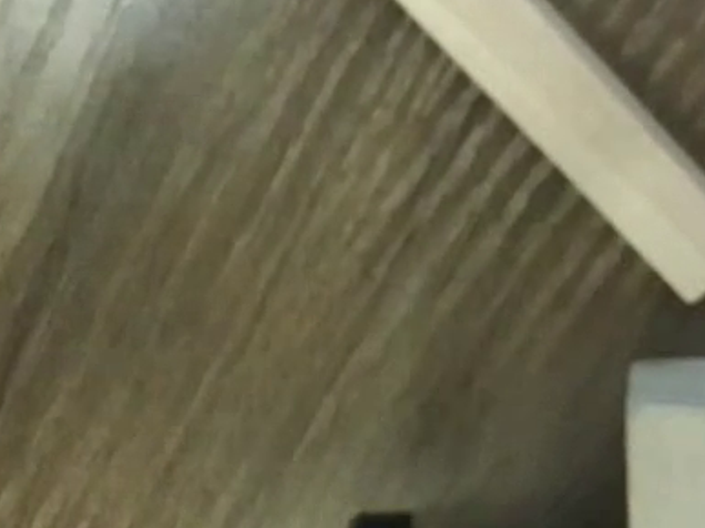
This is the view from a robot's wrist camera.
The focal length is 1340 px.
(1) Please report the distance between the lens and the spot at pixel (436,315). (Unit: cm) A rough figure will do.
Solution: It's roughly 16 cm from the lens.
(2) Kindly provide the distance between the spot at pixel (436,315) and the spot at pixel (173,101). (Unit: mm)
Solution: The distance is about 39 mm.
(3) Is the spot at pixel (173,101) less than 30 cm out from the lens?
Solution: yes
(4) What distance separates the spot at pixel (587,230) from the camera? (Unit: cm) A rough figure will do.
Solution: The camera is 16 cm from the spot at pixel (587,230).
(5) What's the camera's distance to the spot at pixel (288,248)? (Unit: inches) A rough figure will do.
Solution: Maybe 7 in.
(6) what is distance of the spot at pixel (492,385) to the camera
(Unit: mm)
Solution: Approximately 165 mm.
